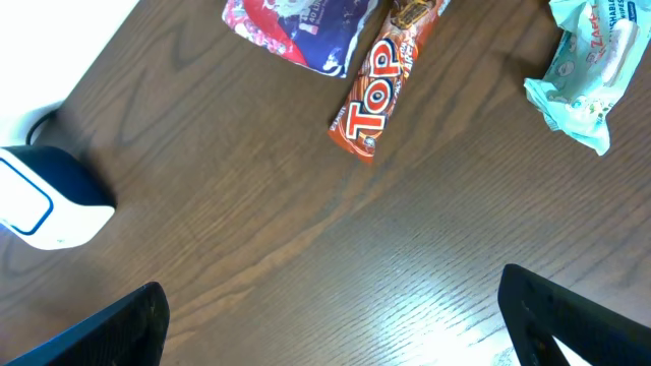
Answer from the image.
> What is the distance between the camera and the orange Top bar at <381, 86> (cm)? Number only.
29.1
> The scanner at <47, 198>: how far in front of the fingers, along the direction the hand points (cm)? Number only.
25.2
> Is the scanner at <47, 198> sitting left or right of the fingertips?
left
> Distance from the end of the fingers to the purple pack at <295, 24>, please. (Unit: cm) Number only.
24.0
> Where do I need to move, side to side and up and down, to be pointing at the orange Top bar at <381, 86> (cm)?
5.1 to the right and 2.6 up
